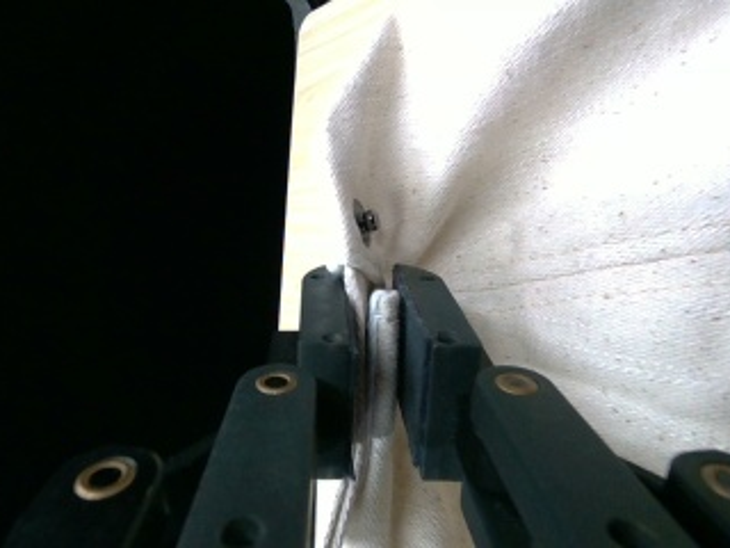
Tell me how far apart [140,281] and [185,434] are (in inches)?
15.94

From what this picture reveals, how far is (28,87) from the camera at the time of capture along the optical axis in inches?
36.89

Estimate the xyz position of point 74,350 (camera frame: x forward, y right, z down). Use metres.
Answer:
(1.030, -0.634, 0.167)

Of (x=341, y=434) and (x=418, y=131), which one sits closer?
(x=341, y=434)

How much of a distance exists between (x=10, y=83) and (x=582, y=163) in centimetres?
113.1

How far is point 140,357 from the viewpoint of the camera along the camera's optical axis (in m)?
1.12

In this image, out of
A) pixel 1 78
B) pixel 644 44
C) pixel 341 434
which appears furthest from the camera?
pixel 1 78

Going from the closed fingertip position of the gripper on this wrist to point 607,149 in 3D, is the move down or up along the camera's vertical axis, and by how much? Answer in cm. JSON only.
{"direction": "up", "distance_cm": 4.3}

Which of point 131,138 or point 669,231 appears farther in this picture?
point 131,138

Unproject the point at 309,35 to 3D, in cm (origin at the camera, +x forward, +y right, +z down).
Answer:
(62.7, -7.2, -30.4)

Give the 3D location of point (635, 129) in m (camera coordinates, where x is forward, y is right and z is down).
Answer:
(0.149, 0.077, -0.042)

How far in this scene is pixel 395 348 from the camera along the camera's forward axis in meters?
0.09

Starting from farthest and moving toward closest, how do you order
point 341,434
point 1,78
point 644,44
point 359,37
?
point 1,78
point 359,37
point 644,44
point 341,434

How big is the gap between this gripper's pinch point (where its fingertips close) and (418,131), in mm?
58

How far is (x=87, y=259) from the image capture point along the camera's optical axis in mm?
1032

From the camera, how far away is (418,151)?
0.14 metres

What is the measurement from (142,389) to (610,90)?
47.07 inches

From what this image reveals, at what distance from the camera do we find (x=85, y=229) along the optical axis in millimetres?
1025

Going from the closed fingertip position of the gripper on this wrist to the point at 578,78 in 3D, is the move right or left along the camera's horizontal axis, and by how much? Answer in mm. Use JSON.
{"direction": "right", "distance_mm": 62}

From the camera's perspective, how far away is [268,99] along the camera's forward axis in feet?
4.20

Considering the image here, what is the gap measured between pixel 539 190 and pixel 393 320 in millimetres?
94

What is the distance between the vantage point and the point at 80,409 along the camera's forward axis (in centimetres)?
104.9

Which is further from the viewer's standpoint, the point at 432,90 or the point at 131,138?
the point at 131,138

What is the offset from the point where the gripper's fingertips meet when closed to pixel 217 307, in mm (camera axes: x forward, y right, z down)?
(1122, -374, 77)

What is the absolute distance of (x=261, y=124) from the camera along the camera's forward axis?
1.27 m

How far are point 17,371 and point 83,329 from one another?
14.7cm

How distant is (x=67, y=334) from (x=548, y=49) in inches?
44.67
